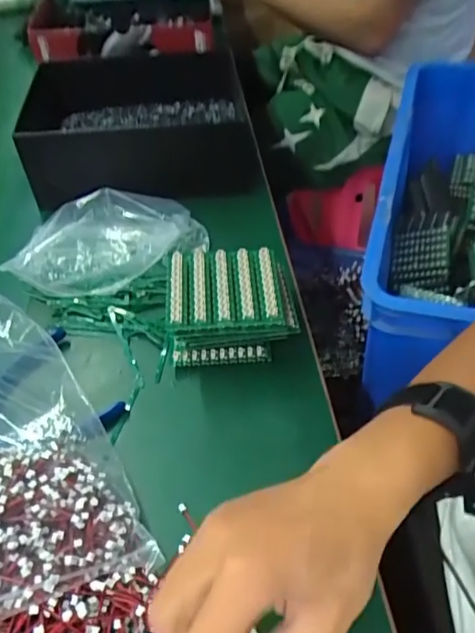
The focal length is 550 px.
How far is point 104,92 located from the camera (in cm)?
70.1

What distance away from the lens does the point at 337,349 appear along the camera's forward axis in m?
0.882

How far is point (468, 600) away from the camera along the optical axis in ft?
1.405

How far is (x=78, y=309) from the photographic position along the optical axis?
501 mm

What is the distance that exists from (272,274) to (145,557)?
228 millimetres

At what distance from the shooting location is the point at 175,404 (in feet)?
1.401

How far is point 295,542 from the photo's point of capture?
23.0 cm

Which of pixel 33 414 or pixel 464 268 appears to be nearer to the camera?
pixel 33 414

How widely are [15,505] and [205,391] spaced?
0.524 ft

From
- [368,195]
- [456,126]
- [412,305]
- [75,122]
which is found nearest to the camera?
[412,305]

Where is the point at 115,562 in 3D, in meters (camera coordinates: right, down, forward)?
(-0.075, 0.152, 0.334)

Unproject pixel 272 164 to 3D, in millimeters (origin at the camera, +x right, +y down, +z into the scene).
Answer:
(72, -312, 1139)

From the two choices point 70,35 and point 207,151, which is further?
point 70,35

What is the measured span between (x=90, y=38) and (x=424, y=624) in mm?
770

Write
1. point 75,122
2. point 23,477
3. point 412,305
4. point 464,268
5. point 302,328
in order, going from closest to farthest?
point 23,477 < point 302,328 < point 412,305 < point 75,122 < point 464,268

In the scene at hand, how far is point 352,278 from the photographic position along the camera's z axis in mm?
1018

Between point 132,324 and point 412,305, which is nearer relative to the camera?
point 132,324

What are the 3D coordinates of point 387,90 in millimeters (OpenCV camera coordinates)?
(333, -499, 1220)

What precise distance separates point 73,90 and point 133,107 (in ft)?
0.244

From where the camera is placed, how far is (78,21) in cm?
83.6

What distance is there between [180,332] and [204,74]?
1.414ft

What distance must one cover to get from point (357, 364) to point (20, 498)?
64.1 cm

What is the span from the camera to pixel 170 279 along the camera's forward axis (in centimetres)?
44.0
